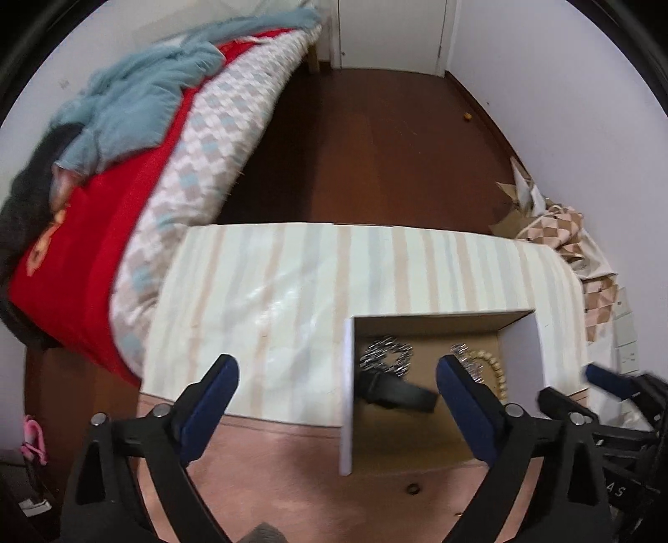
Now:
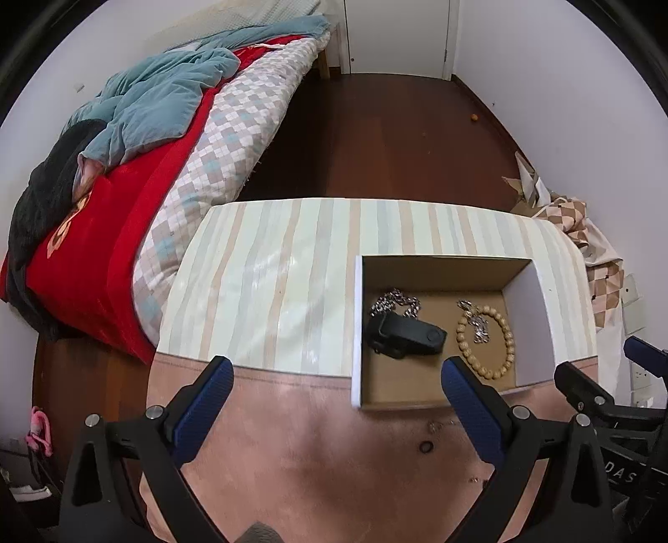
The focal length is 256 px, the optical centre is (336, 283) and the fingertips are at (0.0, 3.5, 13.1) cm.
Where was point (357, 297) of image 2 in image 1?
[346, 348]
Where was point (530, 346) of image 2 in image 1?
[522, 392]
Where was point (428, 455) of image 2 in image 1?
[415, 496]
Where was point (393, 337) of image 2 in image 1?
[385, 400]
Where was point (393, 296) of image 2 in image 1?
[384, 344]
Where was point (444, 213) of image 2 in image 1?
[441, 243]
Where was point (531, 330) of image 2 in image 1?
[524, 376]
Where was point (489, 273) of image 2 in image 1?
[486, 321]
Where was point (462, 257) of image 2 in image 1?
[461, 314]
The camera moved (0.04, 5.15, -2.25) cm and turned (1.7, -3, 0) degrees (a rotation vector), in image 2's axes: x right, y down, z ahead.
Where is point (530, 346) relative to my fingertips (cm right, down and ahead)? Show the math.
Same point in image 1: (522, 392)
Lens distortion: too large to triangulate
Estimated depth ≈ 19.1 cm
Right of the camera ≈ 19.0 cm
Down from the camera ≈ 6.2 cm
Offset = (right, down, depth) − fingertips = (19.0, 6.2, 19.1) − (0.0, 3.5, 13.1) = (19.0, 2.7, 6.0) cm
Between the fingers? no
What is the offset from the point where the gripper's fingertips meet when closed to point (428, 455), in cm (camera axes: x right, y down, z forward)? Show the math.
Same point in image 1: (415, 496)
Lens distortion: too large to triangulate
Estimated depth ≈ 19.1 cm
Right of the camera ≈ 8.7 cm
Down from the camera ≈ 16.2 cm
Offset = (right, down, depth) − fingertips = (8.7, 16.2, 19.1) − (0.0, 3.5, 13.1) = (8.7, 12.7, 6.0) cm
Between the fingers? no
